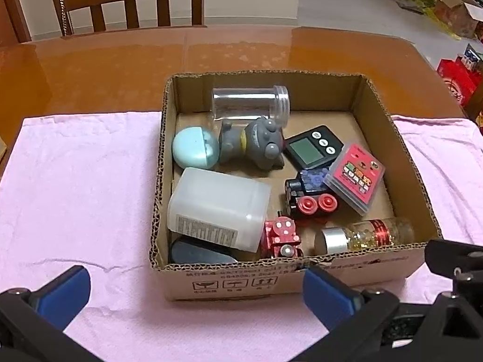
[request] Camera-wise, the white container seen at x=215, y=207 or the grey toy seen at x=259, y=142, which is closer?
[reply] Going with the white container.
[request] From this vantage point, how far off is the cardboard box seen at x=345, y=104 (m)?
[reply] Roughly 0.428 metres from the viewpoint.
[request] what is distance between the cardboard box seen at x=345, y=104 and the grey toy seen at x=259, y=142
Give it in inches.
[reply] It's about 6.6 inches.
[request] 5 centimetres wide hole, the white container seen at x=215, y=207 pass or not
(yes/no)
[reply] No
